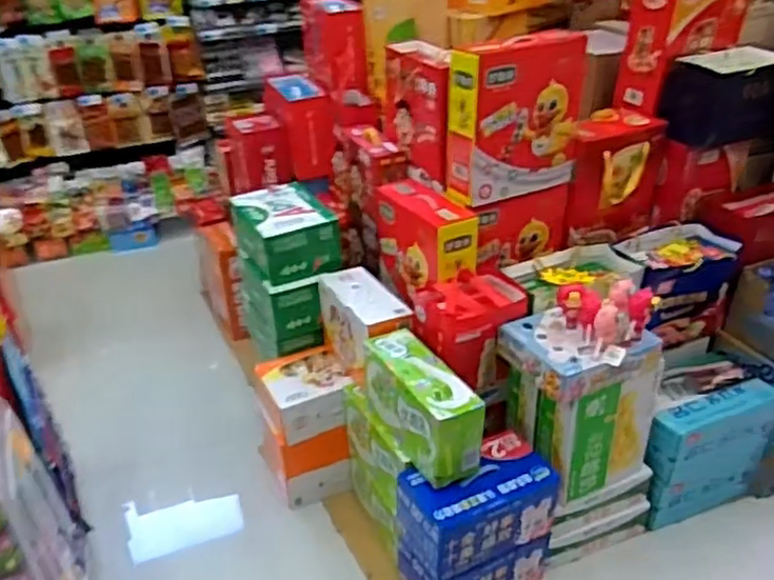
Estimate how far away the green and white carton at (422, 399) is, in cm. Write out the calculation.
Opposite edges: (364, 356), (479, 465)
Real size ~ 36.5 cm
Size in the image = sqrt((479 - 364)**2 + (465 - 356)**2) = 158 px
Focal length ~ 710 px
Distance = focal length * real size / size in the image = 710 * 36.5 / 158 = 164.0 cm
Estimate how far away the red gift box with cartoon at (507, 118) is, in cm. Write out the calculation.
Opposite edges: (515, 36), (515, 198)
Real size ~ 37.6 cm
Size in the image = 198 - 36 = 162 px
Distance = focal length * real size / size in the image = 710 * 37.6 / 162 = 164.8 cm
